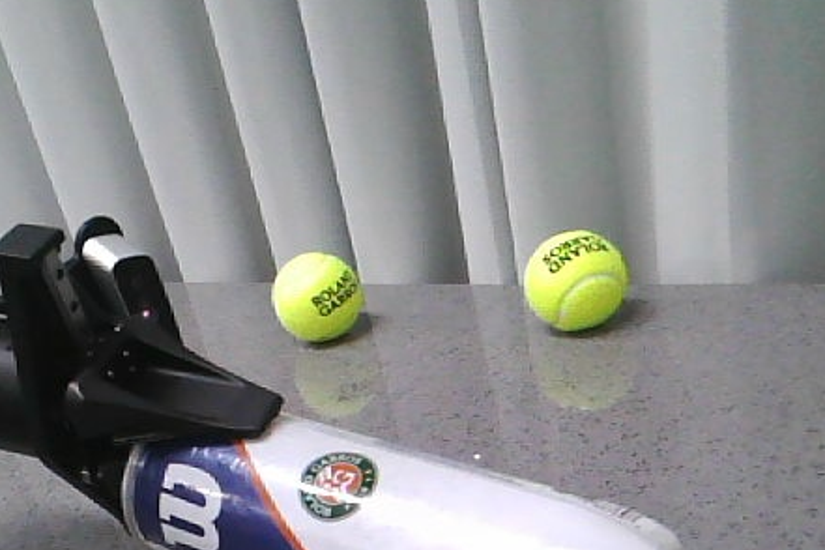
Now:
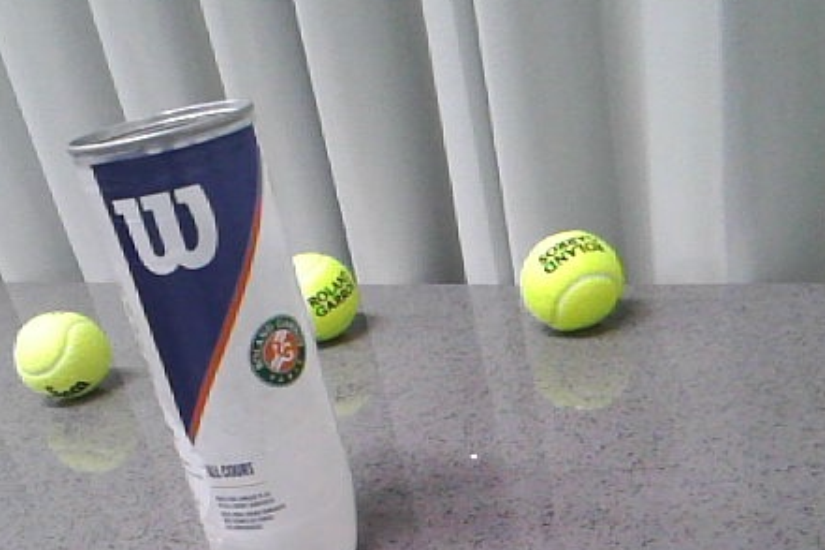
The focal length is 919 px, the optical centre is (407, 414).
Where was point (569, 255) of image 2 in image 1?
[573, 255]
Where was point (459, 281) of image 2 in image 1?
[462, 280]
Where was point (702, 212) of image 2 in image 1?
[706, 211]
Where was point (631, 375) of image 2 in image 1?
[635, 375]
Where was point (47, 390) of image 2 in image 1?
hidden
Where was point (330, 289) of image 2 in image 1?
[333, 288]
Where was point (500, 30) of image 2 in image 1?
[504, 29]
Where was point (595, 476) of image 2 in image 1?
[599, 476]
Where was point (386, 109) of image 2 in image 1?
[389, 108]
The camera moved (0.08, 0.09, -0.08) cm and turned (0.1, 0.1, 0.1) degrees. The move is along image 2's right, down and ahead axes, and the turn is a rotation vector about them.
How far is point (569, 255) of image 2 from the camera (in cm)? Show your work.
In image 1: (573, 255)
Lens distortion: small
Without the rotation = (573, 255) rotated by (-0.1, -0.1, -0.1) degrees = (571, 256)
Parallax in x = 571 - 569 = 2 px, too small to triangulate
Estimated depth ≈ 60.1 cm
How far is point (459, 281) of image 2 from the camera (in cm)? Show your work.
In image 1: (462, 280)
Lens distortion: small
Without the rotation = (462, 280) rotated by (-0.1, -0.1, -0.1) degrees = (460, 282)
Parallax in x = 460 - 459 = 1 px, too small to triangulate
Estimated depth ≈ 78.8 cm
